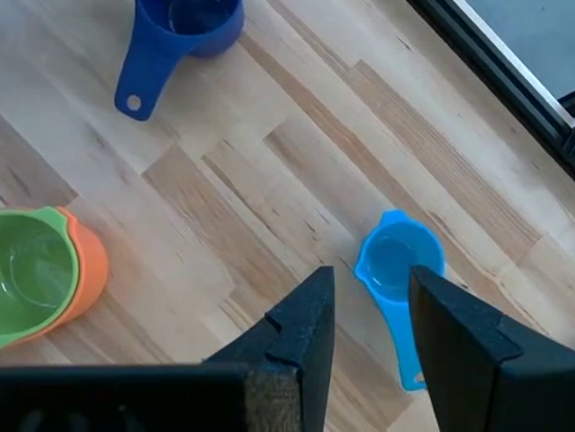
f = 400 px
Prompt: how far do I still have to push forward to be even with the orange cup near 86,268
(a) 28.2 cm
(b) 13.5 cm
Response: b

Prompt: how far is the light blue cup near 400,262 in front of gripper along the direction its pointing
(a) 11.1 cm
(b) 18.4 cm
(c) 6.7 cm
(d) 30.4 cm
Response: b

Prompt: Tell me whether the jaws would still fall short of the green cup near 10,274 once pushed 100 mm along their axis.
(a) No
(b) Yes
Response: b

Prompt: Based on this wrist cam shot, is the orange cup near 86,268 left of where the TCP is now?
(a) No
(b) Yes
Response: b

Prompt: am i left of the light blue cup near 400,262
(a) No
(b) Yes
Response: b

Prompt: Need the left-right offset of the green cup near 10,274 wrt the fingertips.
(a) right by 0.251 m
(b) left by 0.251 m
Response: b

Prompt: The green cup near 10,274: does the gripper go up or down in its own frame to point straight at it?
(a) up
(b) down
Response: b

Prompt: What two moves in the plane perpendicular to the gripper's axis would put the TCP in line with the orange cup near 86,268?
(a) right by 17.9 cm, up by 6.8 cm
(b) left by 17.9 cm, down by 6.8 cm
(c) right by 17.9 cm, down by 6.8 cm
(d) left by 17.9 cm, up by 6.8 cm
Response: b

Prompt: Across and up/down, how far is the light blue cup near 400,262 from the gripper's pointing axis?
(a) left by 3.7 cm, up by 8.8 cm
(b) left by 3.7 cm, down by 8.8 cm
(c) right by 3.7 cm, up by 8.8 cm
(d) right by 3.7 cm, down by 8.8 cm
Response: d

